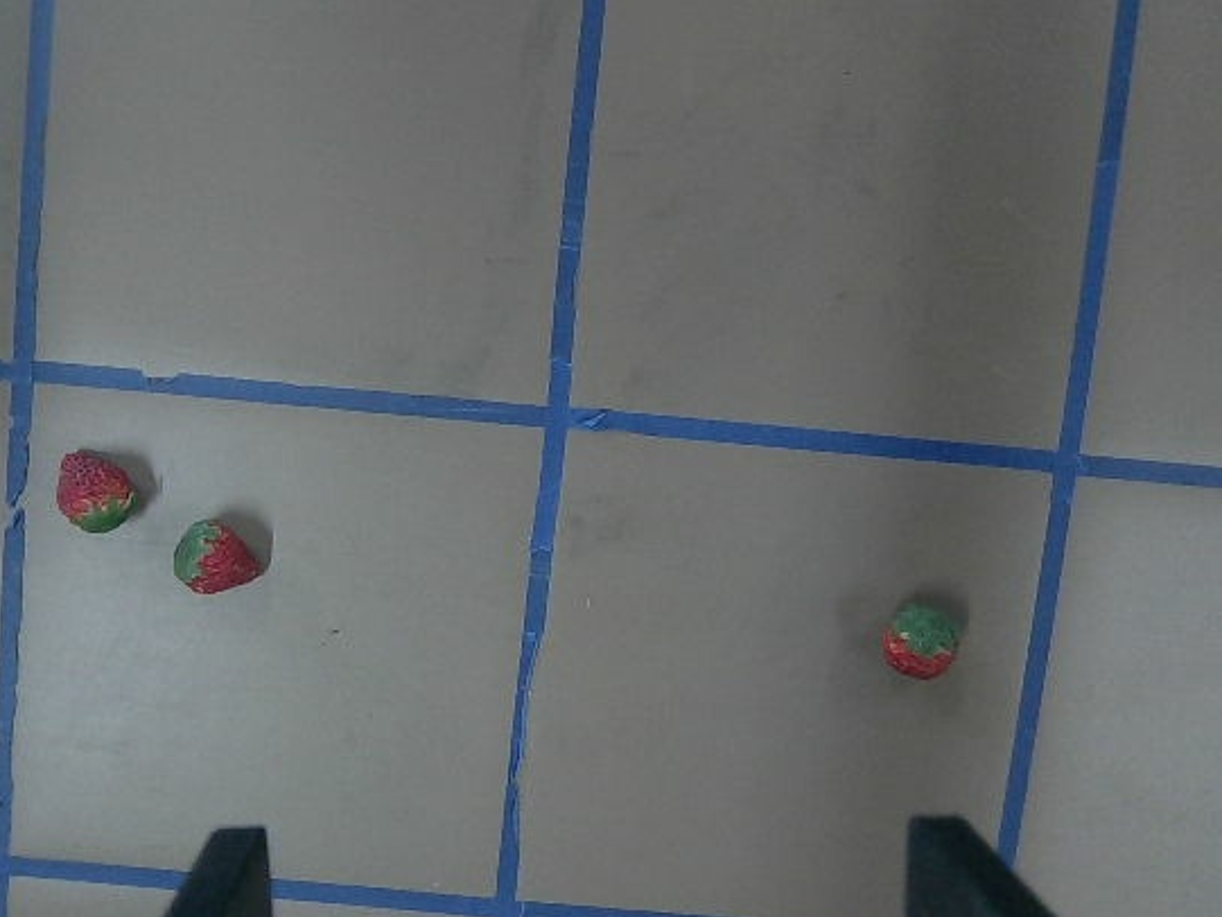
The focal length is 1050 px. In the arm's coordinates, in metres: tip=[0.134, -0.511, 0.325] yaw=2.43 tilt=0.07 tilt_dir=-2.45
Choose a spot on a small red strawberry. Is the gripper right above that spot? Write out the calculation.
Small red strawberry: pixel (95, 488)
Going straight down, the gripper lands at: (529, 566)
Offset right in the picture ≈ -0.190 m
Offset up in the picture ≈ 0.044 m
Picture right, in the arm's axes = (cos(yaw), sin(yaw)) = (cos(2.43), sin(2.43)) = (-0.757, 0.653)
Picture up, in the arm's axes = (-sin(yaw), cos(yaw)) = (-0.653, -0.757)
Move = offset right × picture right + offset up × picture up = -0.190 × (-0.757, 0.653) + 0.044 × (-0.653, -0.757) = (0.115, -0.157) m
Goal = tip + move = (0.134, -0.511) + (0.115, -0.157) = (0.249, -0.668) m
Distance to move = √(0.115² + (-0.157)²) = 0.195 m
Lined up (within 0.02 m)? 0.195 ≥ 0.02, so no
